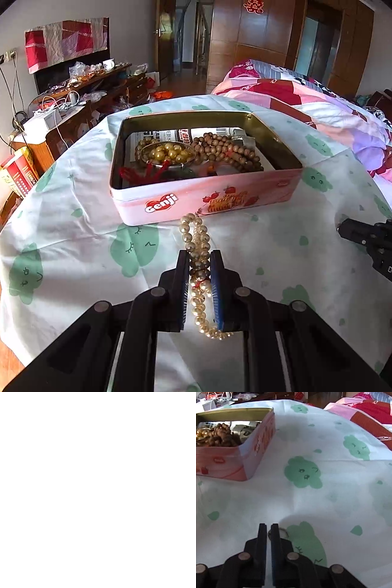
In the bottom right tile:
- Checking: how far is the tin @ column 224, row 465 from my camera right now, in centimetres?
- roughly 15.0 centimetres
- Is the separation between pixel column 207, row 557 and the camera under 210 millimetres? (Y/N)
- Y
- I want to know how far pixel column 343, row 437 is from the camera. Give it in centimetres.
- roughly 24.2 centimetres
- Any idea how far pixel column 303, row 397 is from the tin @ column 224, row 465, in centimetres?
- roughly 278.2 centimetres
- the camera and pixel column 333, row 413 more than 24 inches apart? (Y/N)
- N
